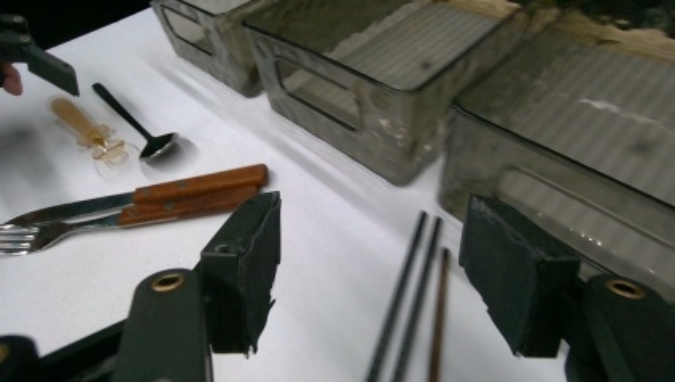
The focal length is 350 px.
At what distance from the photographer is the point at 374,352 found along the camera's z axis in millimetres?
168

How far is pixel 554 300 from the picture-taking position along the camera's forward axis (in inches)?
2.70

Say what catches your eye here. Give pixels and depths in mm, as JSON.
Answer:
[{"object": "chopsticks", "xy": [398, 296], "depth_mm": 184}, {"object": "brown stick", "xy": [438, 317], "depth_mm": 176}]

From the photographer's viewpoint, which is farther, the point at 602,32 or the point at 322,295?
the point at 602,32

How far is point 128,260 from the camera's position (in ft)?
0.73

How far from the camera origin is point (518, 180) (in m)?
0.16

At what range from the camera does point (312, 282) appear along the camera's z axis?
0.20m

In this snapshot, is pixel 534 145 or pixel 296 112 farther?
pixel 296 112

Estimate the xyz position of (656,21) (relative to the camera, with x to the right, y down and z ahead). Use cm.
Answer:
(25.4, -13.5, 27.4)

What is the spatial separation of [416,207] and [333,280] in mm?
70

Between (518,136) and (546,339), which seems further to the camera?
(518,136)

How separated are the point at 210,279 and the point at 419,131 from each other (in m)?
0.16

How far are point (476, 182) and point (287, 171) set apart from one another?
0.437 ft

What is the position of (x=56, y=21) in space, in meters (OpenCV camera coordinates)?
(-0.389, -0.235, 0.477)

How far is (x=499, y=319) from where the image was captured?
82mm

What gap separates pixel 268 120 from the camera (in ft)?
0.97

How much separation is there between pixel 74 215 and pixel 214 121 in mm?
127

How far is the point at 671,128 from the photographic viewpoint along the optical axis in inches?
9.27
